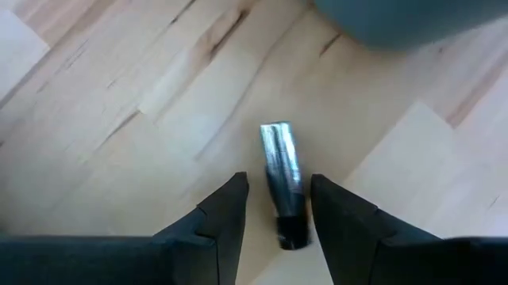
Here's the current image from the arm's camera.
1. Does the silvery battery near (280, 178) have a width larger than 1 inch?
No
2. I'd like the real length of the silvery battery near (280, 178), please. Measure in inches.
1.9 inches
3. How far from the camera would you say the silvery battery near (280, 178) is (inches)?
3.7 inches
